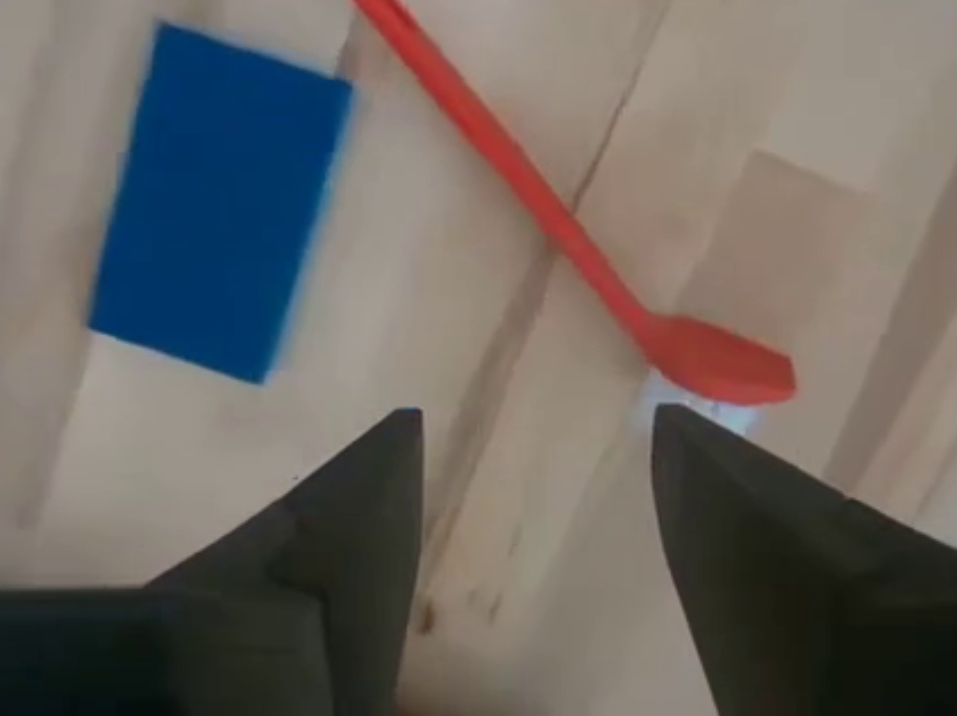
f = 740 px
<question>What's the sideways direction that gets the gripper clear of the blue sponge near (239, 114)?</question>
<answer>right</answer>
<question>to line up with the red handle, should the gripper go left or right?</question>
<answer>left</answer>
